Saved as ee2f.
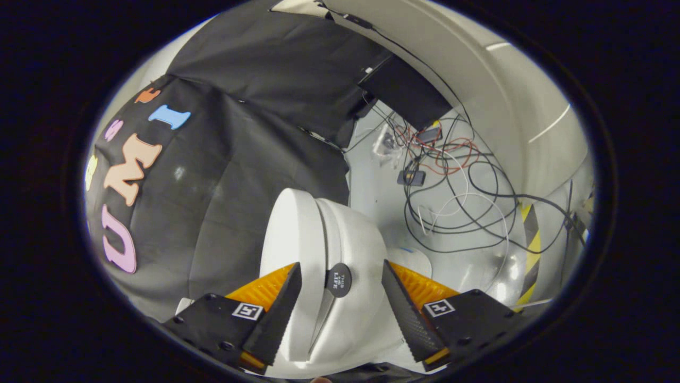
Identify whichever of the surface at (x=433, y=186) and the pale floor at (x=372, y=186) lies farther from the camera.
pale floor at (x=372, y=186)
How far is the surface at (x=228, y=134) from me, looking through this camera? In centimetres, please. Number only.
70.5
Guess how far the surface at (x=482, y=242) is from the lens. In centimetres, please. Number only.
28.6
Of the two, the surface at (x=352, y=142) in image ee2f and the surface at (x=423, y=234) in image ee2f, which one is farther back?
surface at (x=352, y=142) in image ee2f
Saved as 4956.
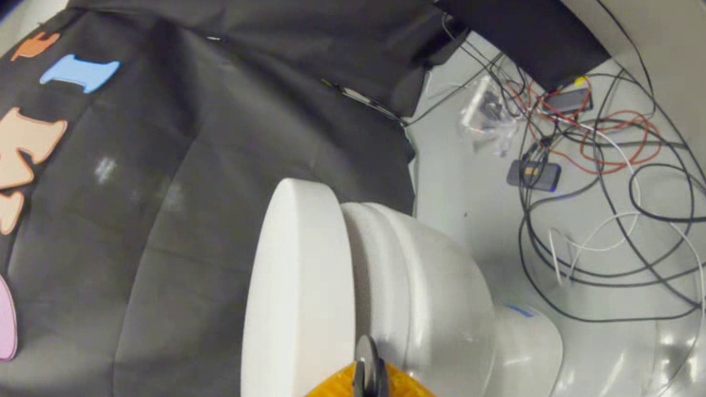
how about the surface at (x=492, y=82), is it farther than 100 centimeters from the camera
No
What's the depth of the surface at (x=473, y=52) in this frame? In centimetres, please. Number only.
83.2
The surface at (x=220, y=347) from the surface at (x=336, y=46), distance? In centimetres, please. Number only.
103.9
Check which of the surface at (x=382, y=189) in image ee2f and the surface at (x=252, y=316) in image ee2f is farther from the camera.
surface at (x=382, y=189) in image ee2f
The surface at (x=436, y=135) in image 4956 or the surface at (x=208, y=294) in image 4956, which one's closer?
surface at (x=208, y=294) in image 4956
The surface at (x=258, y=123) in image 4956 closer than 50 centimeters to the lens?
No
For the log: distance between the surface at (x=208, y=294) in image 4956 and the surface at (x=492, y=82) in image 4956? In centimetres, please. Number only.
90.1
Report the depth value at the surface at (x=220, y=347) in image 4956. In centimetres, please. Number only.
58.1
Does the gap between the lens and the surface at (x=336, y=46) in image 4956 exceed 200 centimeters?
No
